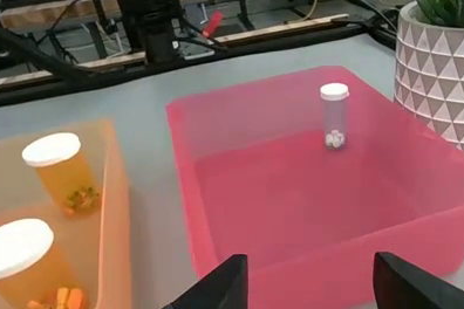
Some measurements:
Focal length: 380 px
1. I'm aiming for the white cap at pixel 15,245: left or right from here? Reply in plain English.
I'm going with left.
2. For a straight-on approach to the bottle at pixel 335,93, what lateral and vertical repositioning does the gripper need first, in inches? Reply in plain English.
1.5 in to the right and 1.2 in up should do it.
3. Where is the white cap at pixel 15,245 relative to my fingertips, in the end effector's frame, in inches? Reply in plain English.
Measured from the fingertips in the gripper frame, the white cap at pixel 15,245 lies 6.7 in to the left, 1.8 in down and 4.2 in forward.
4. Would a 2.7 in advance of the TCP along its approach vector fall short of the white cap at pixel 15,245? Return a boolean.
True
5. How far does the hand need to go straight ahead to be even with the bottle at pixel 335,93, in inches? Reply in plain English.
Around 10.8 in to go.
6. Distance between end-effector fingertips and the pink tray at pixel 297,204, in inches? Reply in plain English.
That's about 8.7 in.
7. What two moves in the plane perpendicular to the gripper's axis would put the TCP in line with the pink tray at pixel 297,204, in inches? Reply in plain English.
Aligning the claw with the pink tray at pixel 297,204 in the end effector's frame takes 0.1 in to the right and 2.3 in down.
